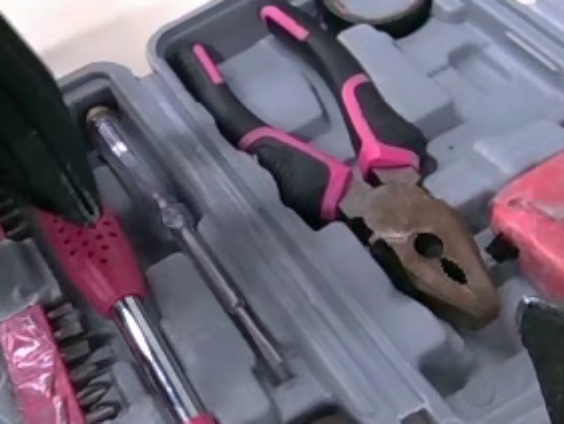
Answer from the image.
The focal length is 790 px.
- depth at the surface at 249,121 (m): 0.28
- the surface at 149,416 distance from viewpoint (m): 0.22
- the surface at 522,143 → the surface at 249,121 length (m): 0.09
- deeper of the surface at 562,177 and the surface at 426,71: surface at 426,71
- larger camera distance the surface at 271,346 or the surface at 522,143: surface at 522,143
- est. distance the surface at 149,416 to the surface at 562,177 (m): 0.14
